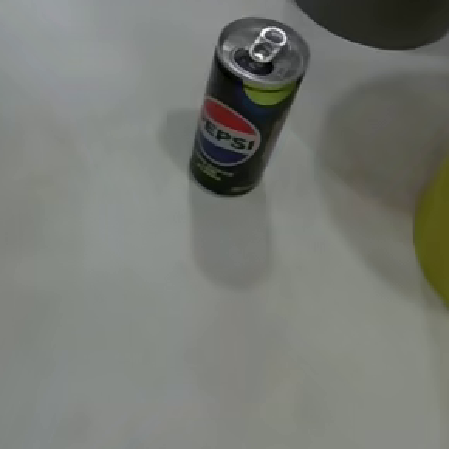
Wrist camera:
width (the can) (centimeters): 4.9
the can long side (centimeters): 10.9
